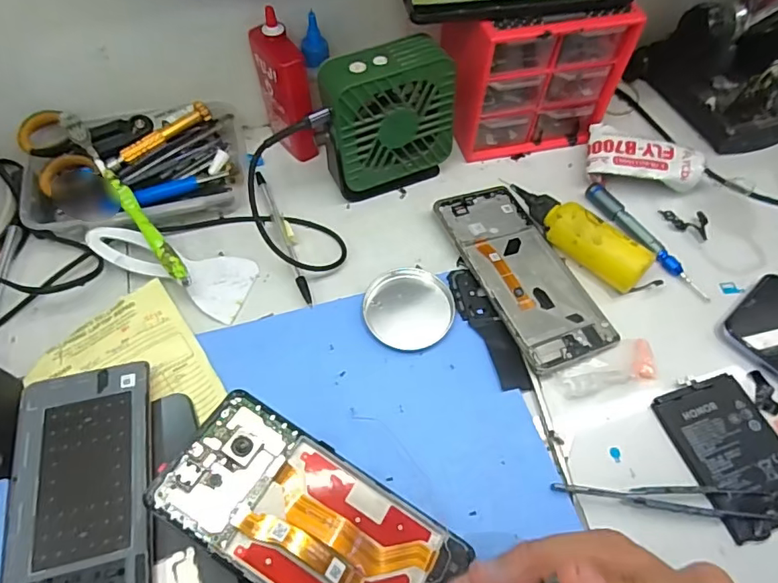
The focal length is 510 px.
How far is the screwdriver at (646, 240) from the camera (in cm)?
41.5
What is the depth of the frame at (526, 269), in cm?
39.5
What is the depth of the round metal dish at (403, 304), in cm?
37.2
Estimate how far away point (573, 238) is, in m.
0.387
